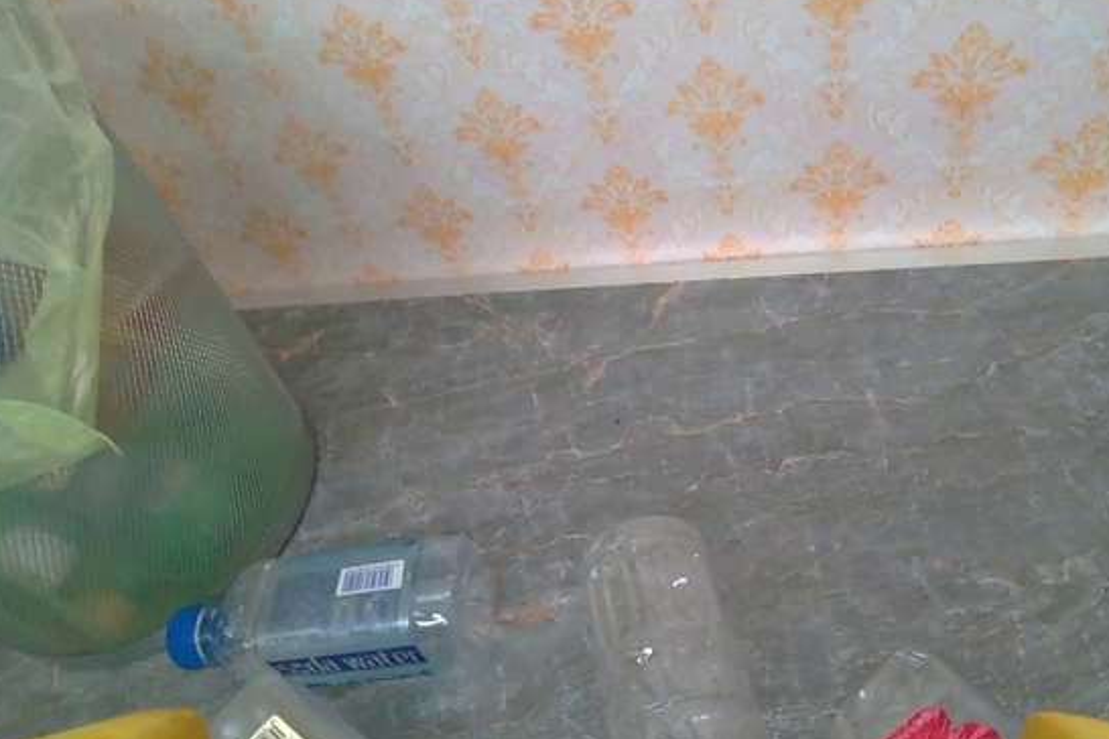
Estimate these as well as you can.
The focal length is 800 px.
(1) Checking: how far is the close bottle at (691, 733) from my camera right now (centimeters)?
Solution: 29.5 cm
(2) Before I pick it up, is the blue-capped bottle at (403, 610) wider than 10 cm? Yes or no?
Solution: no
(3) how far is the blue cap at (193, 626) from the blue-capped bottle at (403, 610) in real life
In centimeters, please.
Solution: 12.1 cm
